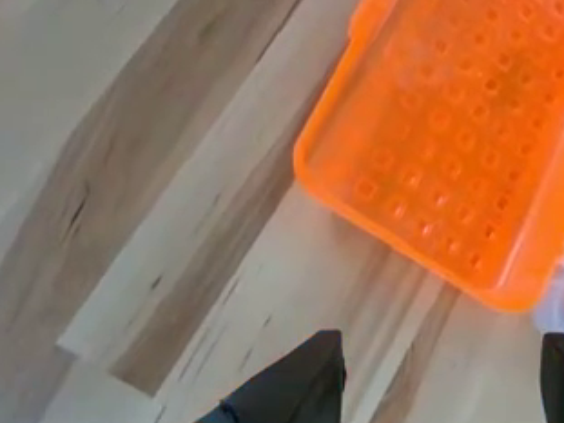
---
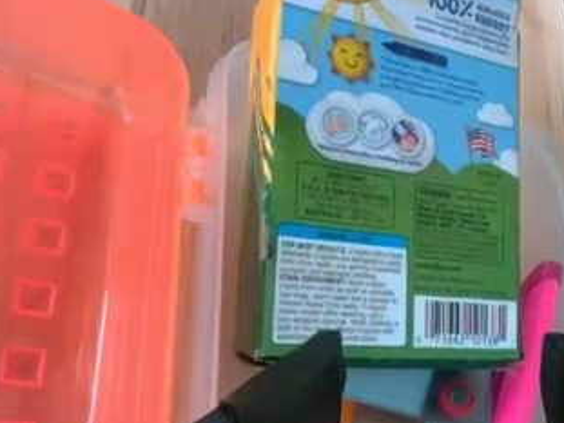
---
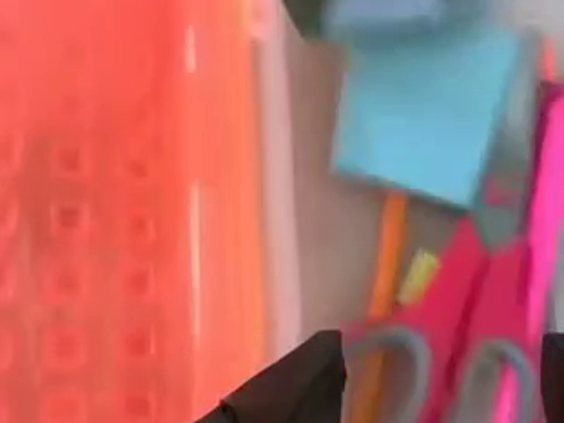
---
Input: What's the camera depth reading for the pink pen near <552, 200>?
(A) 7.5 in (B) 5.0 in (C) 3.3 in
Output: A
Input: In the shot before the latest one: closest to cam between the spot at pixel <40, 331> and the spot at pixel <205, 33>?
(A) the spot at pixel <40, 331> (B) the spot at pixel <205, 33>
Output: A
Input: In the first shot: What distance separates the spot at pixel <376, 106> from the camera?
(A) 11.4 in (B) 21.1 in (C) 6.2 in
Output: A
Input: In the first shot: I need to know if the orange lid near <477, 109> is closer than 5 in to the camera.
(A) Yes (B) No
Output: B
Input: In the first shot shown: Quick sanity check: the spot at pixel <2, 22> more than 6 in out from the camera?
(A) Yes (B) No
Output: A
